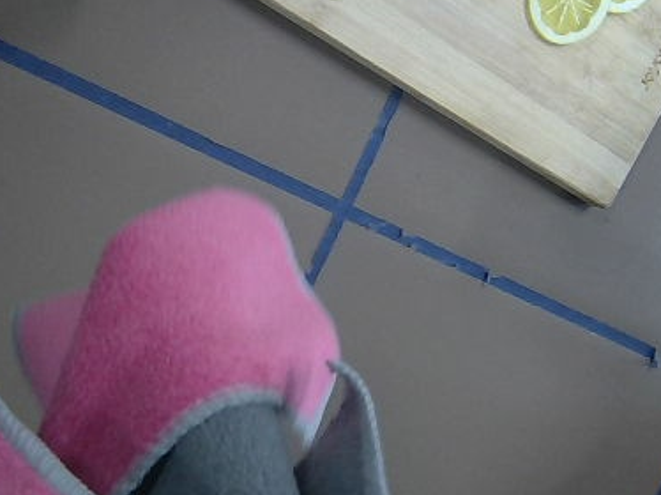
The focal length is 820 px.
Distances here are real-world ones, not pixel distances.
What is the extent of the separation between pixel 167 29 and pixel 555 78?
0.261m

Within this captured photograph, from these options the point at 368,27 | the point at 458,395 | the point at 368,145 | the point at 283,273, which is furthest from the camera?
the point at 458,395

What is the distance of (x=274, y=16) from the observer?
1.610 feet

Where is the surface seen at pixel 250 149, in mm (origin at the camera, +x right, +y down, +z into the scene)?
(-50, -60, 505)

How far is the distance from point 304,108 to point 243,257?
25.0 cm

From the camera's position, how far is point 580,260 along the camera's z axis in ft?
2.044

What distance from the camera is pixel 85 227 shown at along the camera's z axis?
0.478m

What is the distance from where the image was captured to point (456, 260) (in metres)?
0.582

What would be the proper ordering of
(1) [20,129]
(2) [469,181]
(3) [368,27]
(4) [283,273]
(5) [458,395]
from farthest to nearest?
(5) [458,395]
(2) [469,181]
(3) [368,27]
(1) [20,129]
(4) [283,273]

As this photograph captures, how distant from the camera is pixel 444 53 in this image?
52.4 centimetres

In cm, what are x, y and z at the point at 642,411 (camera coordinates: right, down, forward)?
(25.5, 13.4, 68.6)

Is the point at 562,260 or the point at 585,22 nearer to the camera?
the point at 585,22

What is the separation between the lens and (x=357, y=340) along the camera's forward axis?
22.33 inches

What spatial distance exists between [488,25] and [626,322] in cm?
27.0

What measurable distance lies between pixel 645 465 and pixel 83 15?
0.568m

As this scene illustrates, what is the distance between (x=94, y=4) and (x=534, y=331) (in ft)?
1.265

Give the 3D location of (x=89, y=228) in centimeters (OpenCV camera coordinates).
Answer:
(-14.2, -1.1, 47.9)

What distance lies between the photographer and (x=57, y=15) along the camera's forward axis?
44.5 cm

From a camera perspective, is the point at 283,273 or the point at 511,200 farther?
the point at 511,200

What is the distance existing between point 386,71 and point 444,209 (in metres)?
0.109

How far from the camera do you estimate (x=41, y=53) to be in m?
0.446

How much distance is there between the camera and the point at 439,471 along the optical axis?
0.622 metres

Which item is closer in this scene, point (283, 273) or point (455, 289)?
point (283, 273)
